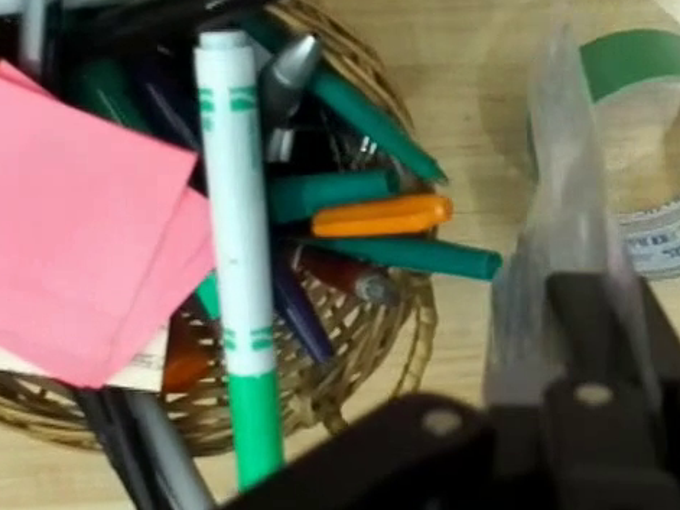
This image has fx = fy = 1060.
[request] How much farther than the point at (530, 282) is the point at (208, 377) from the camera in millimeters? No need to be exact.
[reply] 155 mm
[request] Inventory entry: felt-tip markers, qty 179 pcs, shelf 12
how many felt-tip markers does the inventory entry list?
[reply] 179 pcs
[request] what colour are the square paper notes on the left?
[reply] Pink
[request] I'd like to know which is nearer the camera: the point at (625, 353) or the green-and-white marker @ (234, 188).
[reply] the point at (625, 353)
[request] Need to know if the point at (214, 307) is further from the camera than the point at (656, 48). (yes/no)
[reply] no
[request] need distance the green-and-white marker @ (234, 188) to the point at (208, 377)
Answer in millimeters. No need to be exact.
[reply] 98 mm
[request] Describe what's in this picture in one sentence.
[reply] A wicker basket of pens and markers with some paper notes sits on a wooden surface, with a roll of tape to the right and a gripper in the foreground.
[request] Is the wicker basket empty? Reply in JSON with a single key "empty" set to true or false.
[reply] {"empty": false}
